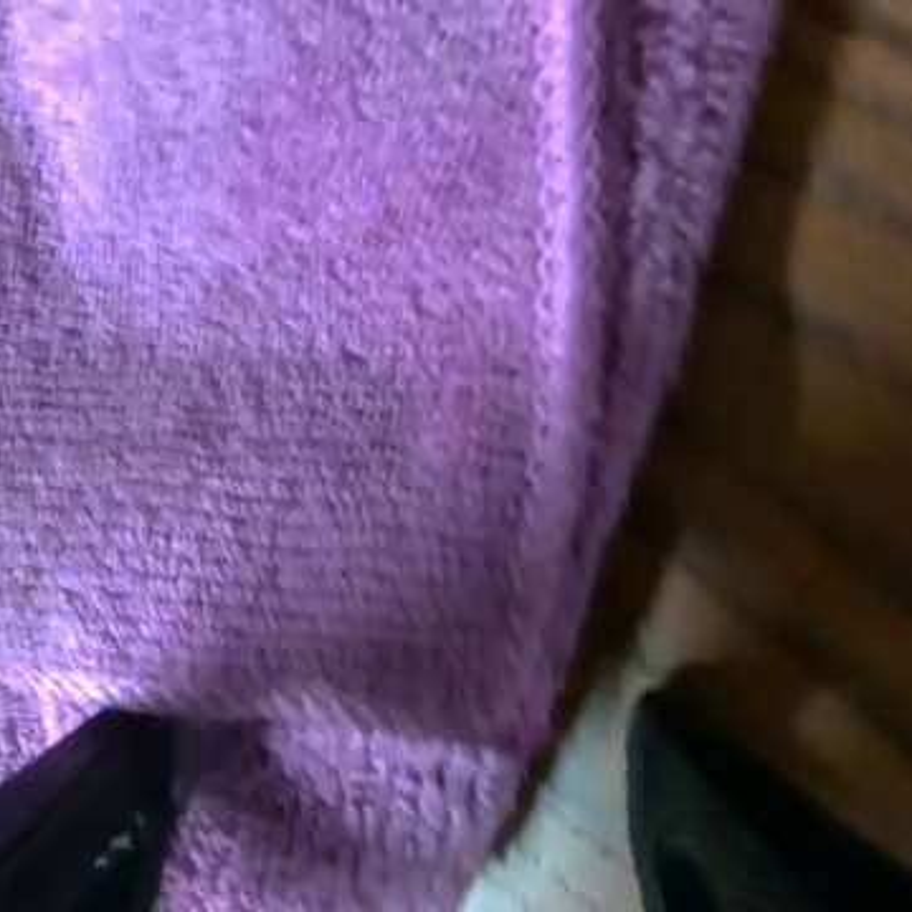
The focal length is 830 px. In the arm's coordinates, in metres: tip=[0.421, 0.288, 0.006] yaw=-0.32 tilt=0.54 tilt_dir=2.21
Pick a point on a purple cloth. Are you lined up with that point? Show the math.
Purple cloth: pixel (203, 317)
Going straight down, the gripper lands at: (393, 754)
Gap right in the picture ≈ -0.016 m
Gap up in the picture ≈ 0.049 m
Picture right, in the arm's axes = (cos(yaw), sin(yaw)) = (cos(-0.32), sin(-0.32)) = (0.949, -0.315)
Picture up, in the arm's axes = (-sin(yaw), cos(yaw)) = (0.315, 0.949)
Move = gap right × picture right + gap up × picture up = -0.016 × (0.949, -0.315) + 0.049 × (0.315, 0.949) = (0.000, 0.052) m
Goal = tip + move = (0.421, 0.288) + (0.000, 0.052) = (0.421, 0.340) m
Distance to move = √(0.000² + 0.052²) = 0.052 m
Lined up (within 0.02 m)? 0.052 ≥ 0.02, so no
